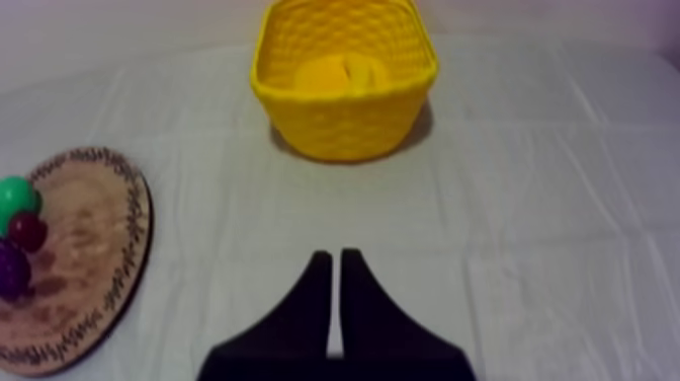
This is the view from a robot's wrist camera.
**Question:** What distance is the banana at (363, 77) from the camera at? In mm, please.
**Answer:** 498 mm

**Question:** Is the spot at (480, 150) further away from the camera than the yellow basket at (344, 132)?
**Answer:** yes

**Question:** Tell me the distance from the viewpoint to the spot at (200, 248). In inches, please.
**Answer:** 14.3 in

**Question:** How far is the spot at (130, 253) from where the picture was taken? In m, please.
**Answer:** 0.349 m

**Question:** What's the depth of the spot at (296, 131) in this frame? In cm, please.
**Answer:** 37.6 cm

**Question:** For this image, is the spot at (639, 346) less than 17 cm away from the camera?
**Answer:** no

